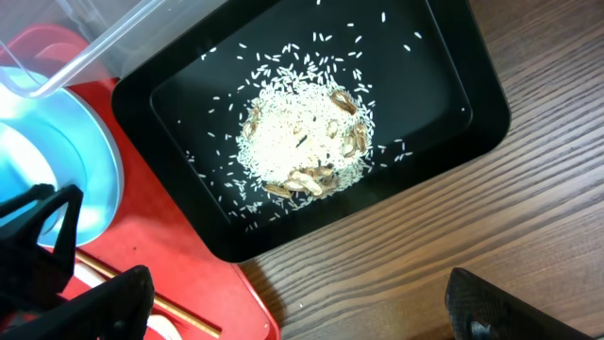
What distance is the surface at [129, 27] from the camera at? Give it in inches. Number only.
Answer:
6.5
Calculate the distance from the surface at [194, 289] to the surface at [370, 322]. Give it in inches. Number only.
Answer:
8.0
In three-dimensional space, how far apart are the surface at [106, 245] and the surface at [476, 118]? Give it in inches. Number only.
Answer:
15.7
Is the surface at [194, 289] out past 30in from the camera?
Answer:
nope
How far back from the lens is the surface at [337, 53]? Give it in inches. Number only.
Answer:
9.9
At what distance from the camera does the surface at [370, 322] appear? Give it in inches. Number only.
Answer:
13.4
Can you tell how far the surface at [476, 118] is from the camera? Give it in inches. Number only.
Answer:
9.9
